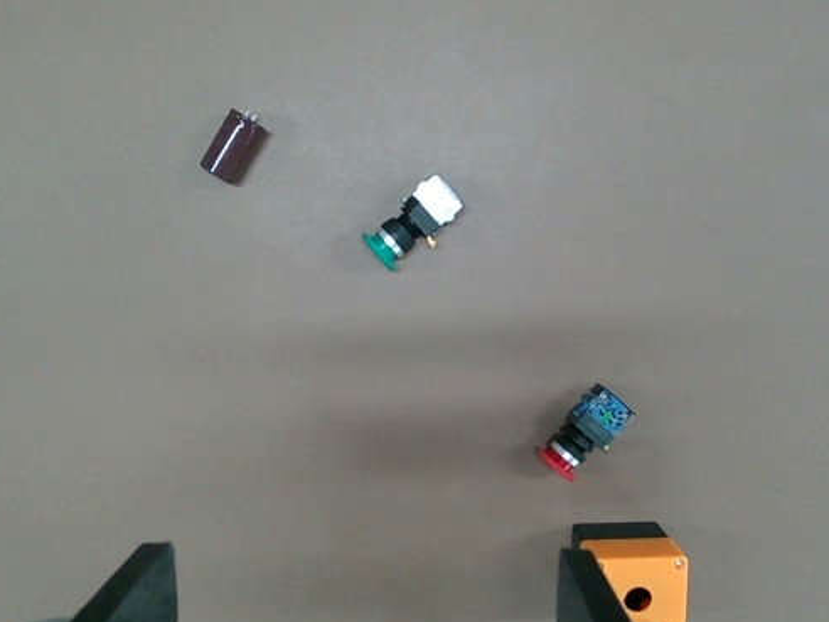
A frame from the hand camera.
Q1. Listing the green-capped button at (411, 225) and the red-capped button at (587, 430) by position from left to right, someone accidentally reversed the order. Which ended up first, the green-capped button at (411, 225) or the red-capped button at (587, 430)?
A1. the red-capped button

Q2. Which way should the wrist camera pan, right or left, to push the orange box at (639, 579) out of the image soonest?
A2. left

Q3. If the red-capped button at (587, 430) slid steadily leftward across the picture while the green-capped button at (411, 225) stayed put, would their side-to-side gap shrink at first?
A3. yes

